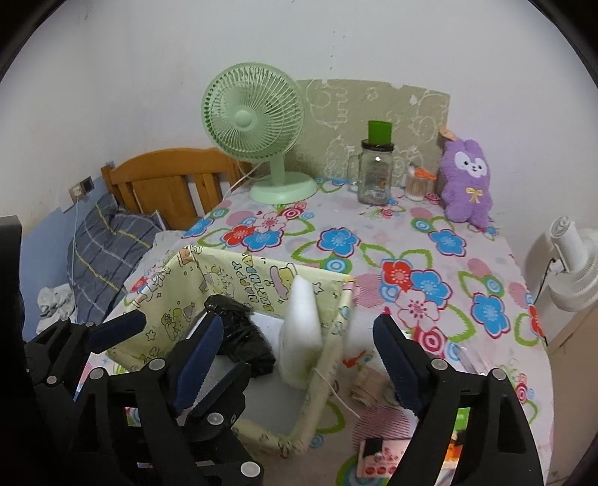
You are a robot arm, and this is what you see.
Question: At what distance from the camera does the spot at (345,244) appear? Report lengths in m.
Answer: around 0.394m

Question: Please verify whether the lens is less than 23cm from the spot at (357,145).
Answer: no

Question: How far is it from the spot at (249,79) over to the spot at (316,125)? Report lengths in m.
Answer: around 0.268m

